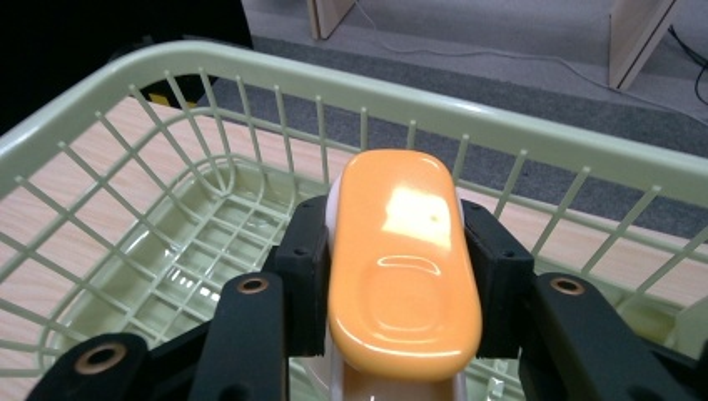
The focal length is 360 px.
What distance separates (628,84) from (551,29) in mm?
425

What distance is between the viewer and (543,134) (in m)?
0.172

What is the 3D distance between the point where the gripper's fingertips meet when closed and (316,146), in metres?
0.280

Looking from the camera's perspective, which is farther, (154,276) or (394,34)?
(394,34)

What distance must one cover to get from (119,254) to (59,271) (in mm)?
36

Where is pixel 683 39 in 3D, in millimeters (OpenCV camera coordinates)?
(1305, -636, 1428)

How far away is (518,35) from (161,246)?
5.409 feet

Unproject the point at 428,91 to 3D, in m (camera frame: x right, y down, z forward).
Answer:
(0.278, -0.405, 1.345)

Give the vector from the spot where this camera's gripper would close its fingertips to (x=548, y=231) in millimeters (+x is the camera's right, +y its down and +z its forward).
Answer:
(106, 12, 101)

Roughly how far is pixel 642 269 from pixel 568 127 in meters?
0.193

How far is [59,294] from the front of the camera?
302mm

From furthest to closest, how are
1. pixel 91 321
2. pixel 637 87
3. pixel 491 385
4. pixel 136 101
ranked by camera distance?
1. pixel 637 87
2. pixel 136 101
3. pixel 91 321
4. pixel 491 385

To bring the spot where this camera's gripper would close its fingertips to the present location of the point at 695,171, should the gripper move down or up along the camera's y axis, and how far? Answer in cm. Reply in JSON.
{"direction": "up", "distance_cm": 1.9}

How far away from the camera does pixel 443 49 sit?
58.46 inches

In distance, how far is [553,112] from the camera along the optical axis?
1.241m

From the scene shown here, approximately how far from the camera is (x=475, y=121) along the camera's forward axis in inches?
7.18

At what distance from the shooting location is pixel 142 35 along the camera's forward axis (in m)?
1.413

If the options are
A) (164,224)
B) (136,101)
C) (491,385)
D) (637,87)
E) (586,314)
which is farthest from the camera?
(637,87)

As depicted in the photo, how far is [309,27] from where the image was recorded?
1641 mm

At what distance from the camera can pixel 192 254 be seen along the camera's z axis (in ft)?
0.925

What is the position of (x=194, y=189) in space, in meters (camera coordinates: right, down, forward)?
(-0.131, -0.009, 0.298)

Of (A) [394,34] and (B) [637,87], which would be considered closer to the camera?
(B) [637,87]

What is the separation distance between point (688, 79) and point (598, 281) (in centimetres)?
156.8

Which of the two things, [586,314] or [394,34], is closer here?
[586,314]

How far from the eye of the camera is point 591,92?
128.5 cm

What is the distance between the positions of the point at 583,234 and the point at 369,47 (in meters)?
1.398

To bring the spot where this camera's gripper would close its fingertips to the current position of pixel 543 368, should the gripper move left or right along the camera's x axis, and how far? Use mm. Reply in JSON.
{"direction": "right", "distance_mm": 27}
